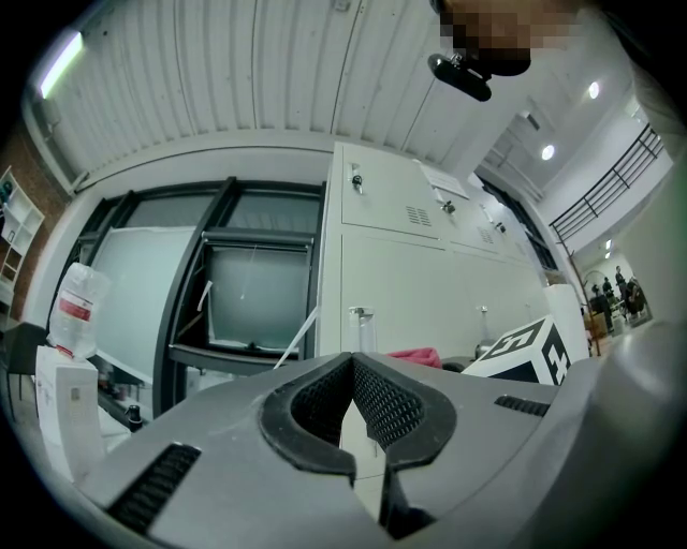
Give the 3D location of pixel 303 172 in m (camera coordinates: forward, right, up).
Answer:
(1.319, -0.407, 0.934)

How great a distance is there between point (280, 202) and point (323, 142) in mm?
697

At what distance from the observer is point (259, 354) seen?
1012 millimetres

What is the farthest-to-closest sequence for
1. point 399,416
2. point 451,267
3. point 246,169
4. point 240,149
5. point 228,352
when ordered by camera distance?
point 246,169, point 240,149, point 228,352, point 451,267, point 399,416

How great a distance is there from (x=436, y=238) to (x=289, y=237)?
96.7cm

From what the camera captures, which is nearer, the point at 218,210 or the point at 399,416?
the point at 399,416

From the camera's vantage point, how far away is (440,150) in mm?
1298

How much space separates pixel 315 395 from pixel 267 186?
5.805 feet

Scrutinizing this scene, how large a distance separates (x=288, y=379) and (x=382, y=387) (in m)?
0.049

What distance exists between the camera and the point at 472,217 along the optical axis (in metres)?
0.479

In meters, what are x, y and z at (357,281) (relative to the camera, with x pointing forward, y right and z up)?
(0.275, 0.018, -0.013)

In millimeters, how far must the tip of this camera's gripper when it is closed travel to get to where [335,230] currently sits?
252

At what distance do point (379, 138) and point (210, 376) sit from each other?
2500 mm

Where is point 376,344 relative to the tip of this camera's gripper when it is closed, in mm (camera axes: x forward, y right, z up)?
(123, 35, -55)

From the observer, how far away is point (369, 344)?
232 millimetres

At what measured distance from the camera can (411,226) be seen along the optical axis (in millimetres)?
370

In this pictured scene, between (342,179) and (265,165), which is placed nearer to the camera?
(342,179)

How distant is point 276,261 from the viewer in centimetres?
115.3

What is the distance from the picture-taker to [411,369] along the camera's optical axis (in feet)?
0.266

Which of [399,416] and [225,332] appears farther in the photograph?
[225,332]

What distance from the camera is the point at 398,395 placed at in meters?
0.064

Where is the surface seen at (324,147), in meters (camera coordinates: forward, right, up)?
(1.194, -0.199, 1.099)

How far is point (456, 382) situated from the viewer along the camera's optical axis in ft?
0.203

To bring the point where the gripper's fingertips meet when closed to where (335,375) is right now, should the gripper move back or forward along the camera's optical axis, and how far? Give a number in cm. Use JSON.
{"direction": "back", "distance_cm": 2.4}

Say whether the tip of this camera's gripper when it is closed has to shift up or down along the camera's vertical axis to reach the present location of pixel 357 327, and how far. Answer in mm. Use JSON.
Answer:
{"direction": "down", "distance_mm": 29}

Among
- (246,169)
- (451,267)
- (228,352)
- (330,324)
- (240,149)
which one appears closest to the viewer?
(330,324)

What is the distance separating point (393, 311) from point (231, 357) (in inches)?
35.65
